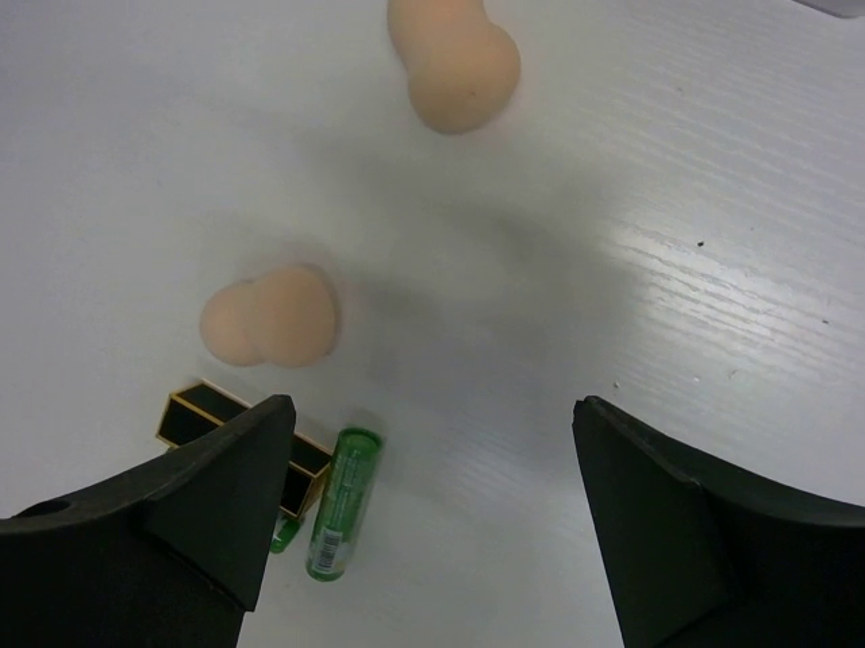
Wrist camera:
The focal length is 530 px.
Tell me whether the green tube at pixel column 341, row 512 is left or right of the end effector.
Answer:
left
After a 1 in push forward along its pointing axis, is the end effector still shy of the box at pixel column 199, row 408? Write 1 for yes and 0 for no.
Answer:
1
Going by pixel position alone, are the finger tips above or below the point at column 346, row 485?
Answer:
above
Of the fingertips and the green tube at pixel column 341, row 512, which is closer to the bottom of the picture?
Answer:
the green tube at pixel column 341, row 512
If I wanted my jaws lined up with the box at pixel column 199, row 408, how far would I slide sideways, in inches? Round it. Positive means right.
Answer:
-4
